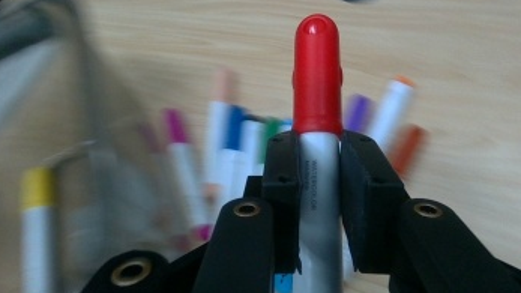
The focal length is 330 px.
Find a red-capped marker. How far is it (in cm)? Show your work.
Location: (316, 78)
Opposite edges: (293, 74), (341, 74)
Size in pixels = 341 − 293 = 48 px
Physical size ≈ 1.8 cm
Depth = focal length × physical size ÷ size in pixels = 330 × 1.8 ÷ 48 = 12.4 cm
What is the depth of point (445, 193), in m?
0.233
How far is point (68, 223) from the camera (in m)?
0.287
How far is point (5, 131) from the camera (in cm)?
36.5
